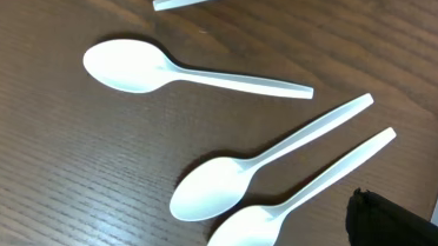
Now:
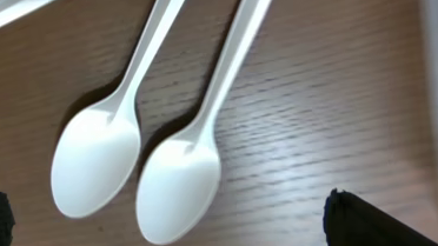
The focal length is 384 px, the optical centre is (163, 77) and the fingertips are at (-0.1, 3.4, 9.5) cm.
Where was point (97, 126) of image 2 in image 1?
[228, 171]
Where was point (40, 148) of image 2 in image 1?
[178, 163]
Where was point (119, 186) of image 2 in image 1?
[212, 216]
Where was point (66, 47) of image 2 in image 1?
[238, 119]
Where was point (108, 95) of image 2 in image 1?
[245, 159]
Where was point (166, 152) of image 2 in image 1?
[252, 213]
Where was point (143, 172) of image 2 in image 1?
[230, 216]
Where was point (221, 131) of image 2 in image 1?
[287, 222]
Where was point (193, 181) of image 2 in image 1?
[255, 242]
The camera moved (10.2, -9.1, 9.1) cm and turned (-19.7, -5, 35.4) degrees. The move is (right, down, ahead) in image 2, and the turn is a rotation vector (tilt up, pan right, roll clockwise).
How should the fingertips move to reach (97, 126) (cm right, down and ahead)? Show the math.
Same point in image 1: (228, 171)
Lens distortion: small
Without the rotation = (228, 171) rotated by (19.7, 5, -35.4) degrees = (264, -20)
Disparity in x = 264 - 97 = 167 px
Pixels from centre = 264 - 163 = 101 px
Depth = (focal length * move right - pixels from centre * move ahead) / disparity = (384 * 10.2 - 101 * 9.1) / 167 = (3916.8 - 919.1) / 167 = 2997.7 / 167 = 18.0 cm
Right of the camera = (x - centre x) * depth / focal length = (97 - 163) * 18.0 / 384 = -3.1 cm
Down from the camera = (y - centre y) * depth / focal length = (126 - 77) * 18.0 / 384 = 2.3 cm
From the fingertips = (right, down, depth) - fingertips = (-3.1, 2.3, 18.0) - (-0.1, 3.4, 9.5) = (-3.0, -1.1, 8.5) cm
If I closed now, would that point be between the fingertips? no
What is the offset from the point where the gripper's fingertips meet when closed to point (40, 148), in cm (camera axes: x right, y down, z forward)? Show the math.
Same point in image 1: (178, 163)
Lens distortion: small
Without the rotation = (178, 163) rotated by (19.7, 5, -35.4) degrees = (217, 3)
Disparity in x = 217 - 40 = 177 px
Pixels from centre = 217 - 163 = 54 px
Depth = (focal length * move right - pixels from centre * move ahead) / disparity = (384 * 10.2 - 54 * 9.1) / 177 = (3916.8 - 491.4) / 177 = 3425.4 / 177 = 19.4 cm
Right of the camera = (x - centre x) * depth / focal length = (40 - 163) * 19.4 / 384 = -6.2 cm
Down from the camera = (y - centre y) * depth / focal length = (148 - 77) * 19.4 / 384 = 3.6 cm
From the fingertips = (right, down, depth) - fingertips = (-6.2, 3.6, 19.4) - (-0.1, 3.4, 9.5) = (-6.1, 0.2, 9.9) cm
If I closed now, would that point be between the fingertips? no
